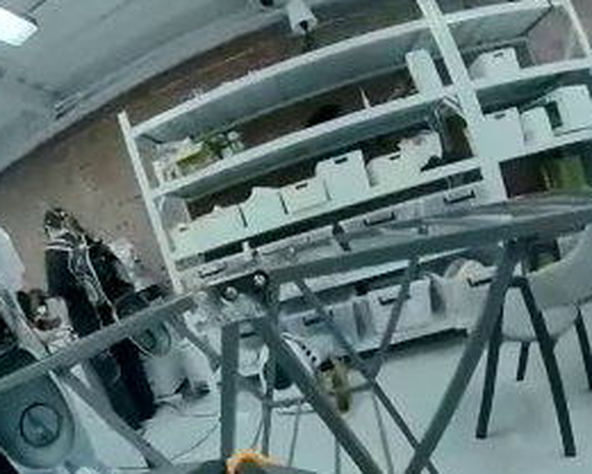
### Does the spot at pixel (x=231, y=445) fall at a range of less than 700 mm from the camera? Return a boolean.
true

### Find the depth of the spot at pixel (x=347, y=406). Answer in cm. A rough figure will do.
160 cm

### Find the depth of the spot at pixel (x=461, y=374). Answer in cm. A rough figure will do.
39 cm

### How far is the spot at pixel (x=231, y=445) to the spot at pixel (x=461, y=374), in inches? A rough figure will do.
12 in

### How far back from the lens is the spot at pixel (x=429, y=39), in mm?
2101 mm

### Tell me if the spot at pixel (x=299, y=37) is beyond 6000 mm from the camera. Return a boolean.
false

